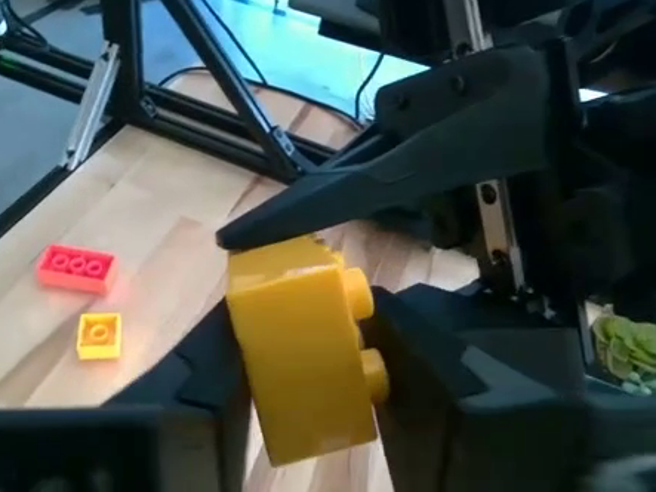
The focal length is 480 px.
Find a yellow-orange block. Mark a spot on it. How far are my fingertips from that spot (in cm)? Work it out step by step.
Where the fingertips would meet: pixel (307, 309), depth: about 10.9 cm
Yellow-orange block: pixel (99, 323), depth: about 41.6 cm
Ahead = object depth - fingertip depth = 41.6 - 10.9 = 30.7 cm
Right of the fingertips: about -15.0 cm
Down from the fingertips: about 6.5 cm
Total distance = sqrt(ahead^2 + right^2 + down^2) = sqrt(30.7^2 + (-15.0)^2 + 6.5^2) = 34.8 cm
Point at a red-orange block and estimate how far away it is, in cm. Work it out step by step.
Position in the image: (73, 268)
Edges: (39, 262), (114, 275)
Size in the image = sqrt((114 - 39)^2 + (275 - 262)^2) = 76 px
Physical size: about 7.0 cm
Depth = focal length * physical size / size in the image = 480 * 7.0 / 76 = 44.2 cm
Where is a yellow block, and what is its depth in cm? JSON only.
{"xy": [298, 298], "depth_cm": 8.2}
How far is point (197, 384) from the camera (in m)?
0.064
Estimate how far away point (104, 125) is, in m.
0.606
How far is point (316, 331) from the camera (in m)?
0.083
